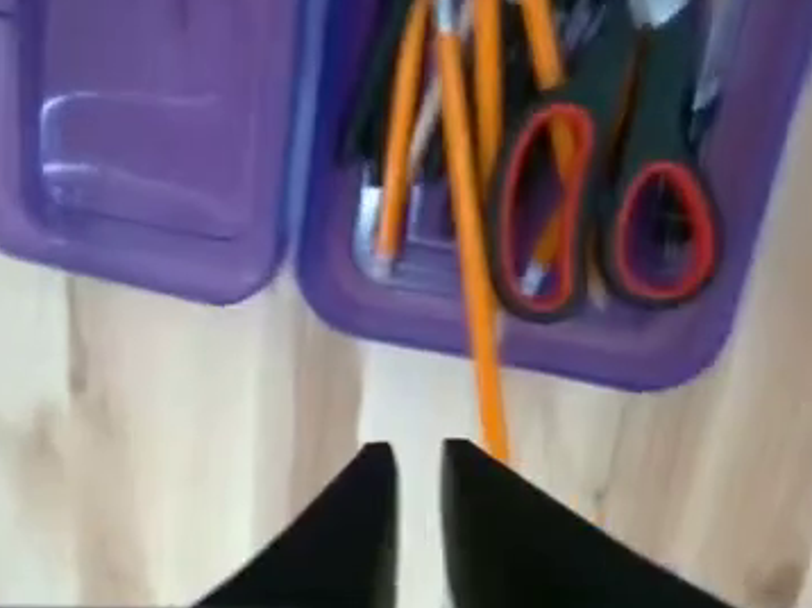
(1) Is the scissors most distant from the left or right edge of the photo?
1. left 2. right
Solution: 1.
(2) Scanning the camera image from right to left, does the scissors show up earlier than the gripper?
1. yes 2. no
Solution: 1.
